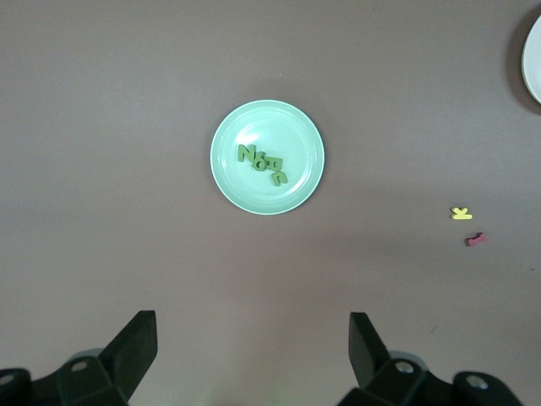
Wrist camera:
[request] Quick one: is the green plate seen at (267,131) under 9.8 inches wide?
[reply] Yes
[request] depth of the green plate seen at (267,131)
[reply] 23.0 inches
